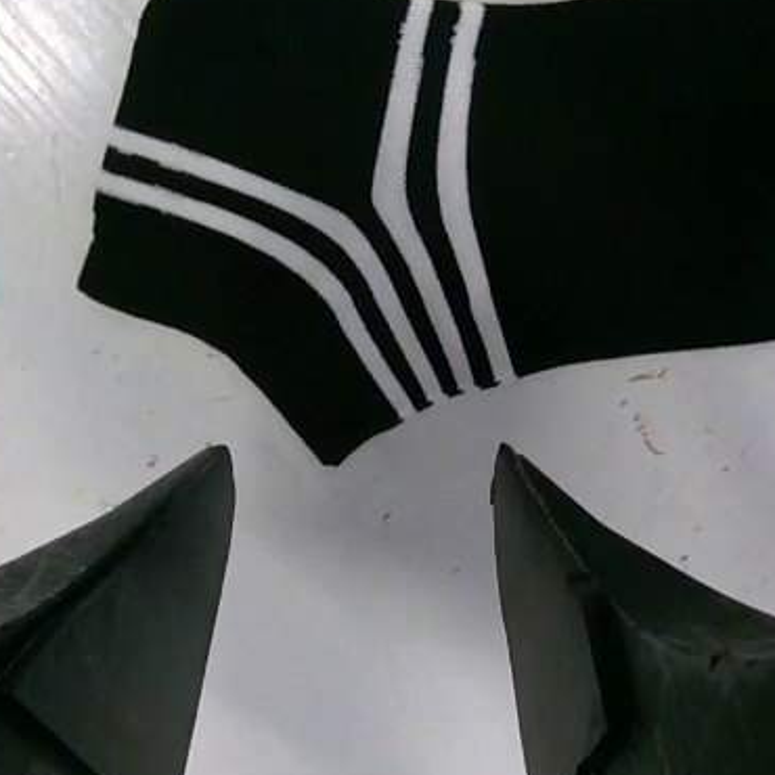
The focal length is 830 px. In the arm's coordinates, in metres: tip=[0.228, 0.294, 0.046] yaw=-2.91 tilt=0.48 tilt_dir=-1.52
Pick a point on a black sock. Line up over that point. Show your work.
Black sock: pixel (761, 149)
Going straight down, the gripper lands at: (352, 385)
Error right in the picture ≈ 0.083 m
Error up in the picture ≈ 0.051 m
Picture right, in the arm's axes = (cos(yaw), sin(yaw)) = (cos(-2.91), sin(-2.91)) = (-0.973, -0.230)
Picture up, in the arm's axes = (-sin(yaw), cos(yaw)) = (0.230, -0.973)
Move = error right * picture right + error up * picture up = 0.083 * (-0.973, -0.230) + 0.051 * (0.230, -0.973) = (-0.069, -0.069) m
Target = tip + move = (0.228, 0.294) + (-0.069, -0.069) = (0.159, 0.225) m
Length of the move = sqrt((-0.069)^2 + (-0.069)^2) = 0.098 m
Lined up already (within 0.02 m)? 0.098 >= 0.02, so no
